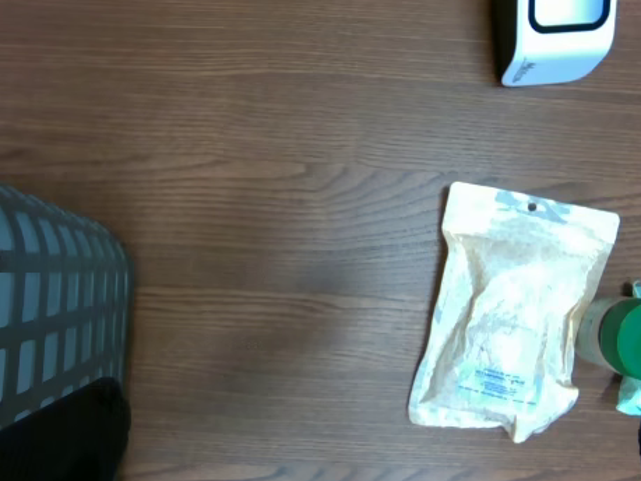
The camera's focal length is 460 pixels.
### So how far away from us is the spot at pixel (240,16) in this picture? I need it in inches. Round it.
17in

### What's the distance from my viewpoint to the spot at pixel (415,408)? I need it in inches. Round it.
16in

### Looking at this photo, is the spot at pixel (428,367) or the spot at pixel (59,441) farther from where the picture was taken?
the spot at pixel (428,367)

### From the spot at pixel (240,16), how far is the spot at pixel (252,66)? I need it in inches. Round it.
2in

